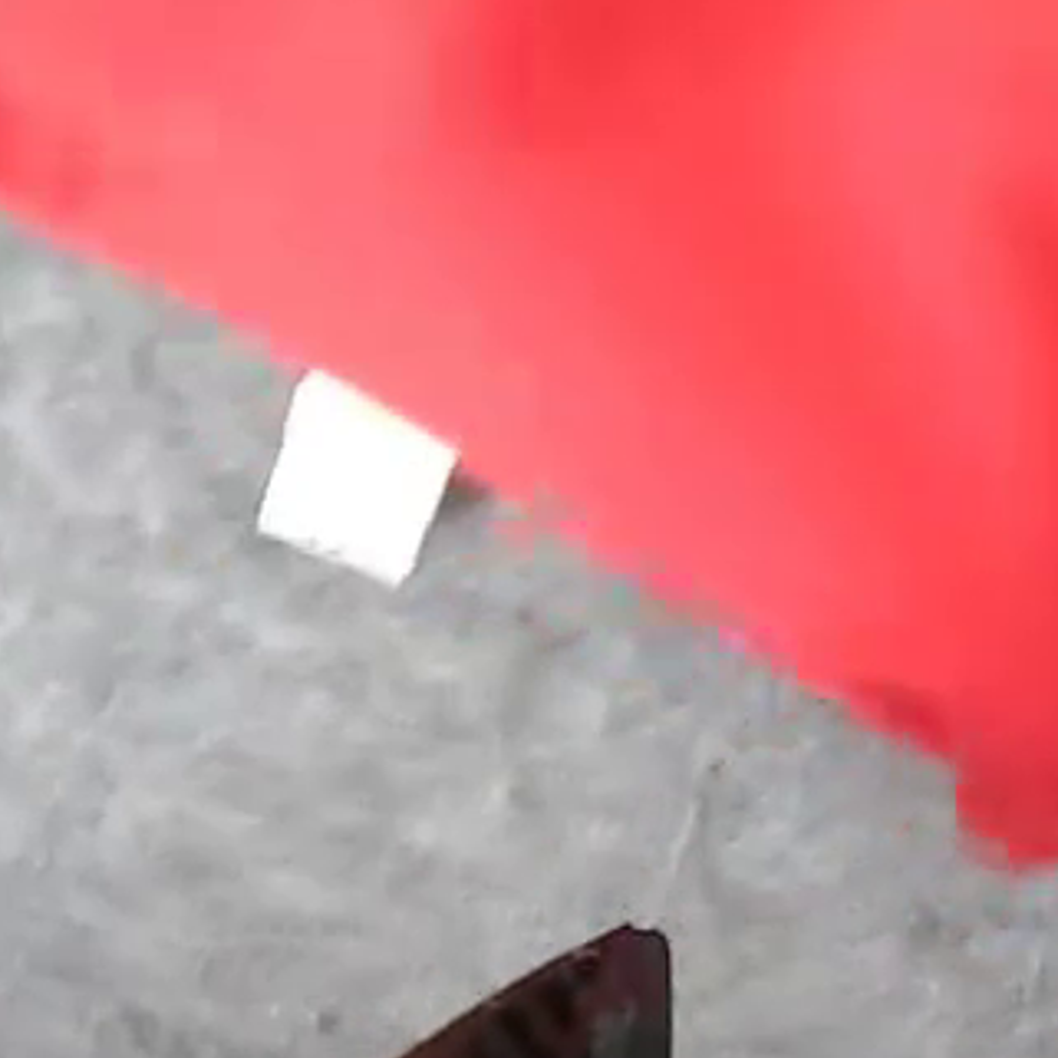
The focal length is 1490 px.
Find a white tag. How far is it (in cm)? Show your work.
Pixel: (360, 476)
Opposite edges: (280, 448), (438, 514)
Apparent span = √((438 − 280)² + (514 − 448)²) = 171 px
Physical span ≈ 1.6 cm
Distance from the camera = focal length × physical span ÷ apparent span = 1490 × 1.6 ÷ 171 = 13.9 cm
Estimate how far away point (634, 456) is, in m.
0.14
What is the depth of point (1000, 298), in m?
0.13
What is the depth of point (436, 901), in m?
0.18
